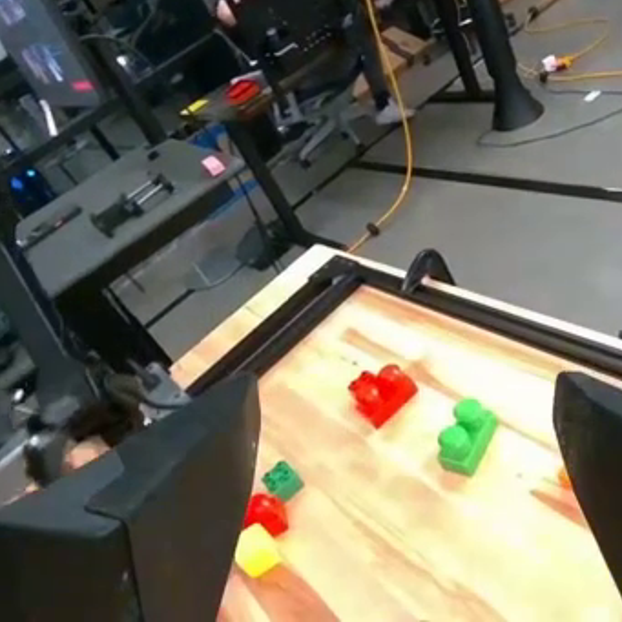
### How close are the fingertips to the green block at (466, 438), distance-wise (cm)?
44.6 cm

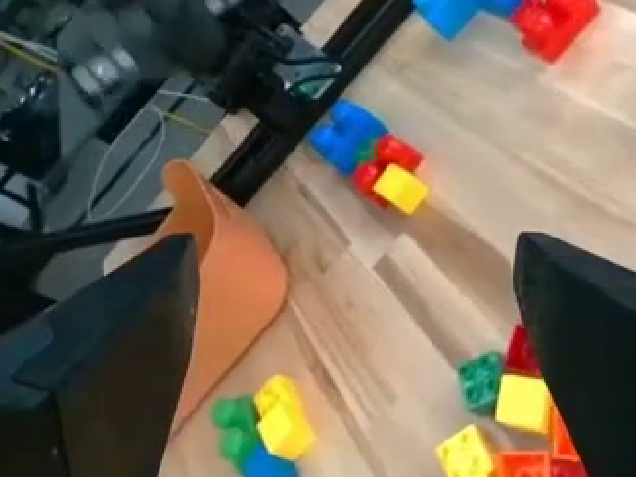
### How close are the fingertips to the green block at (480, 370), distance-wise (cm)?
36.9 cm

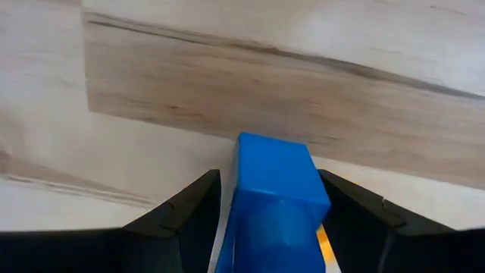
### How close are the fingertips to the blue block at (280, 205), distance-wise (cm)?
3.0 cm

